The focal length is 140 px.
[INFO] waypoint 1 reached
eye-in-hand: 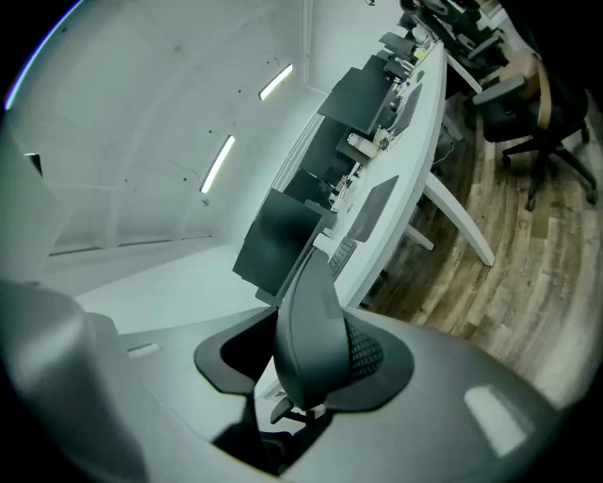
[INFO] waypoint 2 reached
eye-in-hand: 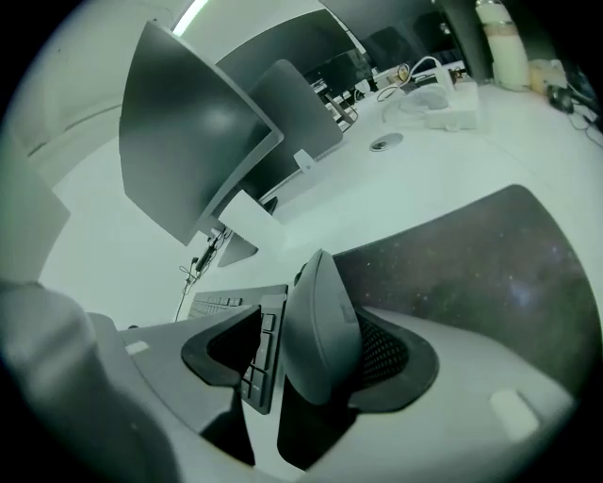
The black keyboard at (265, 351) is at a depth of 111 millimeters.
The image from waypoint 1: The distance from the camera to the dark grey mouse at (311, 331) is 74 millimeters.
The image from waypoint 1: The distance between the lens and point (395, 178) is 413 millimeters.
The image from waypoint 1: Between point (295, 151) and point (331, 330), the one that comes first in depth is point (331, 330).
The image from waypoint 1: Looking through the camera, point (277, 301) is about 973 millimeters away.
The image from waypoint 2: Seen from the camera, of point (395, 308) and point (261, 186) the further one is point (261, 186).
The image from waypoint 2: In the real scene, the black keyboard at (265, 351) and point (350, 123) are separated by 600 millimeters, point to point.
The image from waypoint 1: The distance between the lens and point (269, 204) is 725 millimeters.
